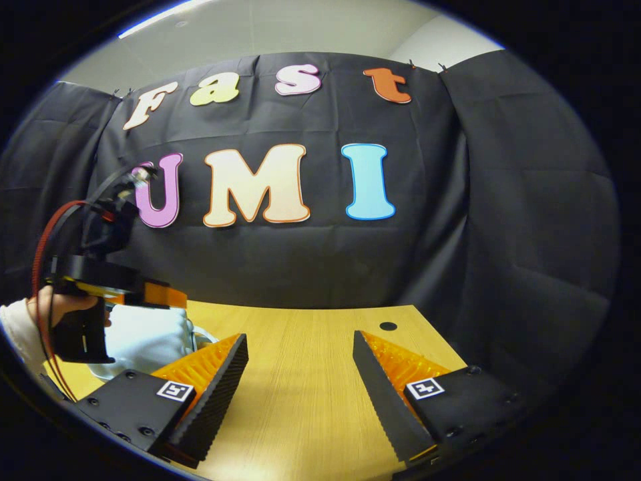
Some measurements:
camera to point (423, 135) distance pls roughly 0.682 metres
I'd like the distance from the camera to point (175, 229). roughly 0.653 metres
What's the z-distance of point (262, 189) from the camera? roughly 0.673 metres
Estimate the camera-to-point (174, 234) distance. roughly 0.656 metres
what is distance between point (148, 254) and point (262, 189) roughly 0.568 metres
